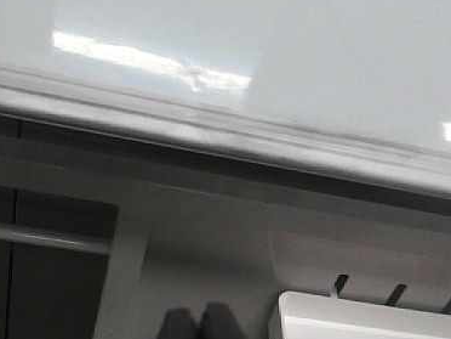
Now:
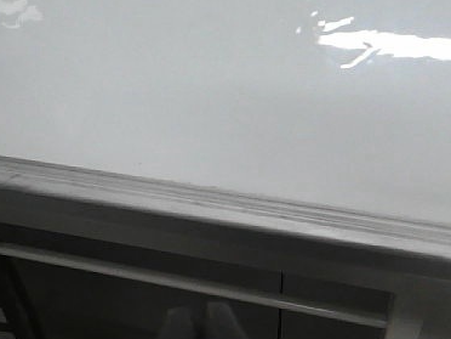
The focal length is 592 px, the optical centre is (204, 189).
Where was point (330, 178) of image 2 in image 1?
[40, 36]
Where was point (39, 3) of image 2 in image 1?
out of view
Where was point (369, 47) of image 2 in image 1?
out of view
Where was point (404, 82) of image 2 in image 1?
out of view
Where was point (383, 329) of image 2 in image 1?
[106, 257]
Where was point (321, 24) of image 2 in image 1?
out of view
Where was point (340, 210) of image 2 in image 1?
[51, 78]
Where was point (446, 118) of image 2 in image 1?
out of view
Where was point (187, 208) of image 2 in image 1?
out of view
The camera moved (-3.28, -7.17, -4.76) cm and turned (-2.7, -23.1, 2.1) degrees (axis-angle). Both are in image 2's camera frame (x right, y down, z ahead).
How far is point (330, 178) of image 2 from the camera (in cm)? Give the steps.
Same point in image 1: (40, 36)
Lens distortion: small
Without the rotation = (40, 36) rotated by (2.7, 23.1, -2.1) degrees = (277, 12)
Parallax in y = 12 - 178 = -166 px
Pixels from centre = 12 - 189 = -177 px
Depth = (focal length * move down - pixels from centre * move ahead) / parallax = (592 * (-7.17) - (-177) * (-4.76)) / (-166) = (-4244.64 - 842.52) / (-166) = -5087.16 / (-166) = 30.6 cm
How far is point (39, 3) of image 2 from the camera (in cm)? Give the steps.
Same point in image 1: out of view, so can't triangulate
Estimated depth ≈ 33.4 cm
